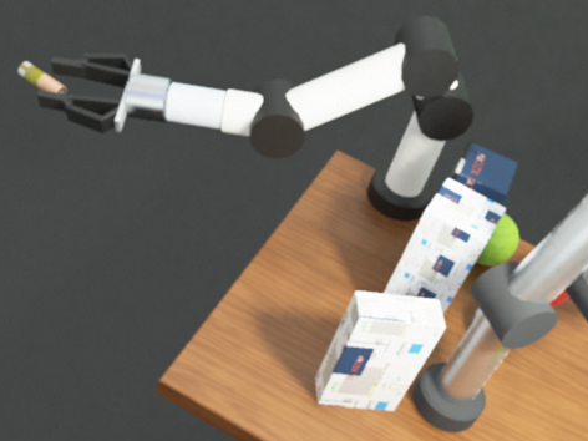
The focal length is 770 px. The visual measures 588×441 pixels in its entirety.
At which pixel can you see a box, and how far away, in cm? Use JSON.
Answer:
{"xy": [378, 350], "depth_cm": 82.8}

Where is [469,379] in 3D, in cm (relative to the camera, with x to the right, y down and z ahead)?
(19.5, 17.8, 86.6)

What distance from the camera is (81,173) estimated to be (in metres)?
2.174

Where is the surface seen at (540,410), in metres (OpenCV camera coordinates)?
(0.307, 0.238, 0.973)

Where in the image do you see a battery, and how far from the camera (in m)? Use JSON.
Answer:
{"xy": [40, 79], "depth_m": 1.023}

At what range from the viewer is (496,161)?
0.988 m

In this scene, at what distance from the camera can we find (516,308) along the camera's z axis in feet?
2.549

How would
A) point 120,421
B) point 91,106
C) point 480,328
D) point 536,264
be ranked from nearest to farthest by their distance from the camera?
point 536,264 < point 480,328 < point 91,106 < point 120,421

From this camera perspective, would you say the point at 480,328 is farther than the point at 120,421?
No

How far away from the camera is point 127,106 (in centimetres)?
101.2

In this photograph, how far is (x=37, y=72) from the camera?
1.027 metres

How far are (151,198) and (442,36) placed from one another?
1325 millimetres

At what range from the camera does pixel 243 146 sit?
2436mm

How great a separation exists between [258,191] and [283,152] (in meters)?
1.277

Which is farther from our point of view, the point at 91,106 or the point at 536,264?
the point at 91,106

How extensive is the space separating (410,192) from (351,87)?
219 millimetres

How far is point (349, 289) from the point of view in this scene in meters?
1.042

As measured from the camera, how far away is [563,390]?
1.006 m

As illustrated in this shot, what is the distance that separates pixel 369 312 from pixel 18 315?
4.047 ft
